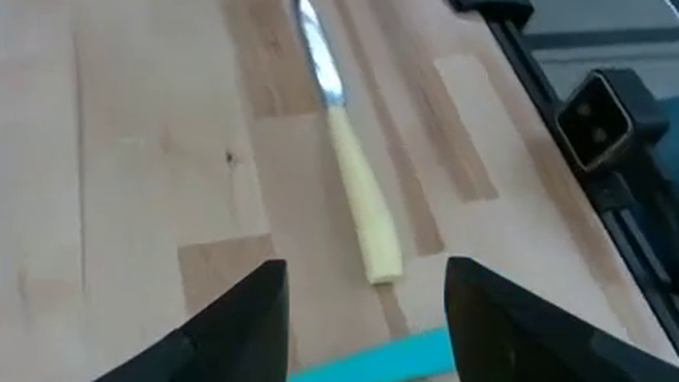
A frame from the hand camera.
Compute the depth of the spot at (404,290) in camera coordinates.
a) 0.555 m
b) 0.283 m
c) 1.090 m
b

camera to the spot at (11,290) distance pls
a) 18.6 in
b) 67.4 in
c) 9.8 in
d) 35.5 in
c

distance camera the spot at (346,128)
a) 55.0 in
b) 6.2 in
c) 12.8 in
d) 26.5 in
c

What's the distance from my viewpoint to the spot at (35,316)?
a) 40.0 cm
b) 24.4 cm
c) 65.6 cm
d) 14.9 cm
b

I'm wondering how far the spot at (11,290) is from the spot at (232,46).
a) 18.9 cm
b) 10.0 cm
a

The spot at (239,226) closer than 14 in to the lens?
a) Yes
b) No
a

